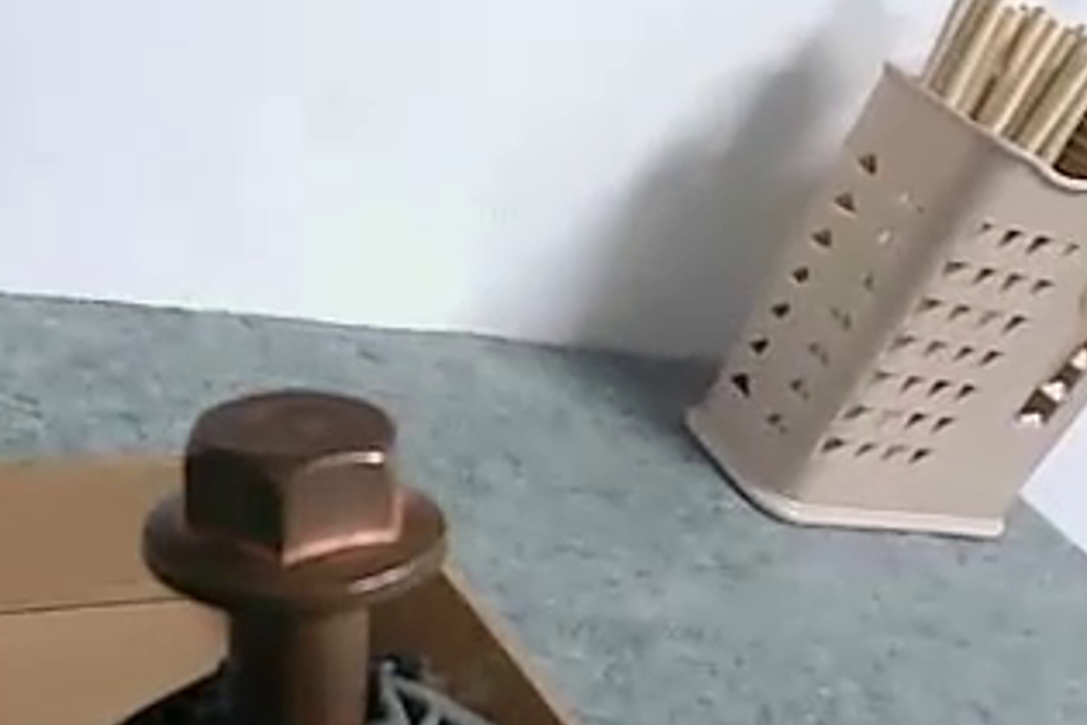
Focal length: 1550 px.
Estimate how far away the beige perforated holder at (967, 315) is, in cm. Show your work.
Real size ≈ 16.0 cm
Edge pixels: (840, 523), (1045, 168)
Size in pixels = √((1045 - 840)² + (523 - 168)²) = 410 px
Depth = focal length · real size / size in pixels = 1550 · 16.0 / 410 = 60.5 cm
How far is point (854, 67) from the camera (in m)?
0.65
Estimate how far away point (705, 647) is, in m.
0.51
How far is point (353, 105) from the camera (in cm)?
54.5
